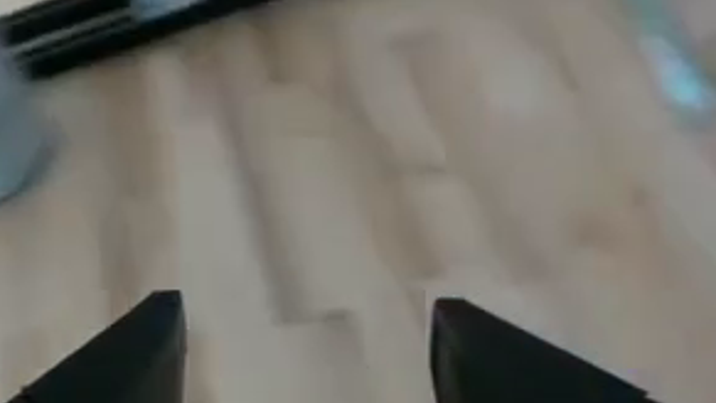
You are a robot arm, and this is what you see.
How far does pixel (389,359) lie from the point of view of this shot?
44.6 centimetres
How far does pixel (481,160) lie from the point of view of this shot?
51.6 centimetres
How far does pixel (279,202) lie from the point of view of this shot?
51.5 centimetres
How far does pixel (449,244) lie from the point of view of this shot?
48.4 centimetres
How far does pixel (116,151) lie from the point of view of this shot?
56.0 centimetres
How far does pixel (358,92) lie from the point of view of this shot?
56.2 centimetres
